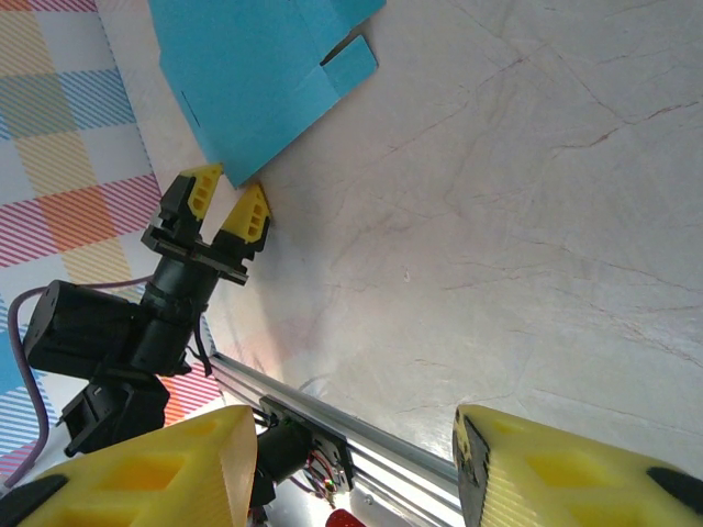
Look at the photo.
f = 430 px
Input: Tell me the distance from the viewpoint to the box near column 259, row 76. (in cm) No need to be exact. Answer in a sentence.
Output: The distance between the lens and the box near column 259, row 76 is 34 cm.
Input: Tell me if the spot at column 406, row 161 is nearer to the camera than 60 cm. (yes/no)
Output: yes
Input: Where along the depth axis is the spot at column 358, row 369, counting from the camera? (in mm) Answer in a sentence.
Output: In this image, the depth of the spot at column 358, row 369 is roughly 414 mm.
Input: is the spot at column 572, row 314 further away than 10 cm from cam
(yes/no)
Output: yes
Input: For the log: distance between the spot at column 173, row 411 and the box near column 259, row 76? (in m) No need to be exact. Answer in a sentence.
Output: The estimated distance from the box near column 259, row 76 to the spot at column 173, row 411 is 0.66 m.
